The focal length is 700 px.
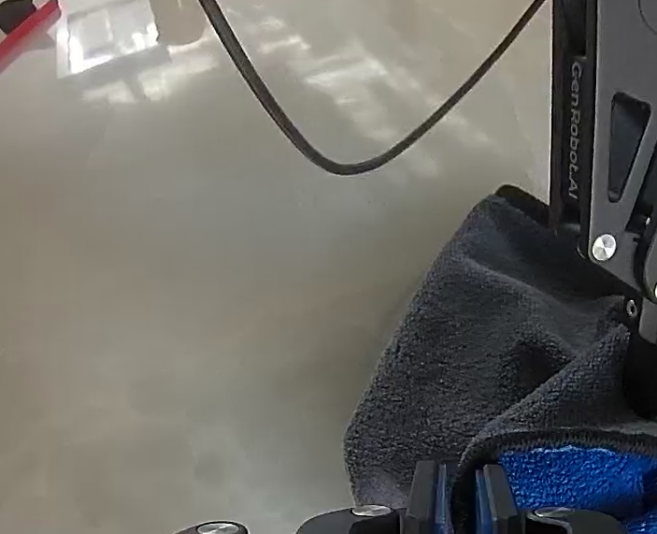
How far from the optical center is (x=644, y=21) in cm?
14.0

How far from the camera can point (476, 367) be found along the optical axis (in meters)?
0.257

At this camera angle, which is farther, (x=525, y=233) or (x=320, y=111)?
(x=320, y=111)

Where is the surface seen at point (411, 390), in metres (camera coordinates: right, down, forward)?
(0.030, 0.045, 0.253)

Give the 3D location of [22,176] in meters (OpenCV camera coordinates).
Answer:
(-0.200, -0.060, 0.425)

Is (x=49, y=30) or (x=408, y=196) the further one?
(x=49, y=30)

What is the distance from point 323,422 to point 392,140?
190 millimetres

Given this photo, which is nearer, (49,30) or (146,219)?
(146,219)

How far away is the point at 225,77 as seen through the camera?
1.563 feet

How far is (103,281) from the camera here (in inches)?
13.88

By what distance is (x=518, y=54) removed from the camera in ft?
1.545

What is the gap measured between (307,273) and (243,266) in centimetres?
3.3

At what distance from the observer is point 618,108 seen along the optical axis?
15.5 centimetres

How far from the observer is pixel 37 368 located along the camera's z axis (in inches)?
12.49

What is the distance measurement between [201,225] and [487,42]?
0.832ft

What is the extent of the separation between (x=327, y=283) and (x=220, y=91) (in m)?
0.196

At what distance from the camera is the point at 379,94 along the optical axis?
44.2cm

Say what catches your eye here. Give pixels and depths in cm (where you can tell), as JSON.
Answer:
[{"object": "pale marble table", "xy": [126, 261], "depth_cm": 36.0}, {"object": "black cable", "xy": [229, 47]}, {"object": "towel", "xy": [453, 316], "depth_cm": 28.0}]
